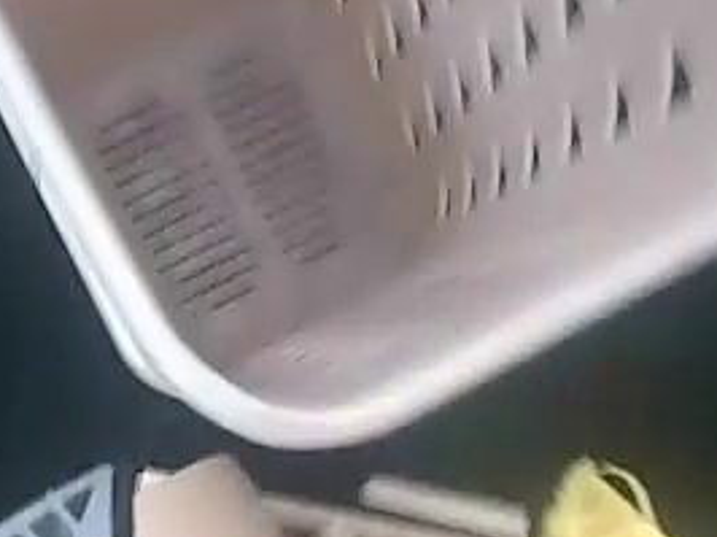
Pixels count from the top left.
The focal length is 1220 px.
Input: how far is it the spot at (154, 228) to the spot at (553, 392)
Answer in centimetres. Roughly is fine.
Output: 9 cm
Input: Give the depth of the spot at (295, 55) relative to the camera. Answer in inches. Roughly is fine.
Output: 11 in
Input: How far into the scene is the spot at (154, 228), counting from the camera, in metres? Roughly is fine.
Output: 0.27 m
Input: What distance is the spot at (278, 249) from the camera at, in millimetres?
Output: 270 mm
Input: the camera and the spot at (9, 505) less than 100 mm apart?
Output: No
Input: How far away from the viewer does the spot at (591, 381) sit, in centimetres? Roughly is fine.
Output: 27 cm
